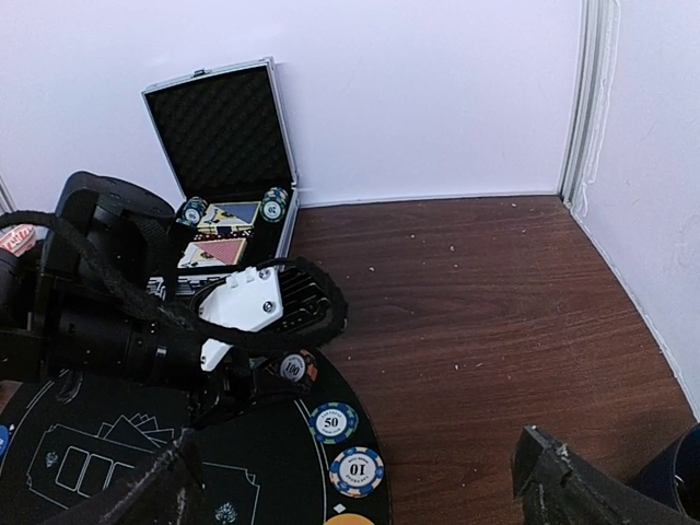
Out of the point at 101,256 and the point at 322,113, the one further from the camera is the point at 322,113.
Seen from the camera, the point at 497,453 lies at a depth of 27 cm.
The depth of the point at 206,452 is 28 cm.
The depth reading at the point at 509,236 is 49 cm.
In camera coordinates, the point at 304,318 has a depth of 22 cm.
